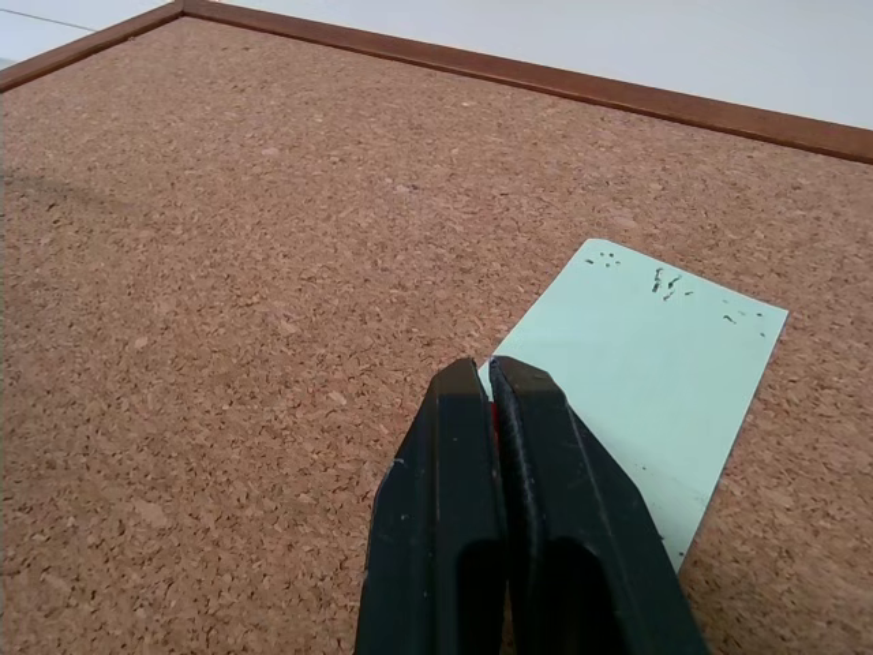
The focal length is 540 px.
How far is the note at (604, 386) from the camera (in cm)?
10.9
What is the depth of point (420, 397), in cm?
11.4
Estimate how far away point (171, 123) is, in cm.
20.2
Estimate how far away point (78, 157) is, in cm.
18.9
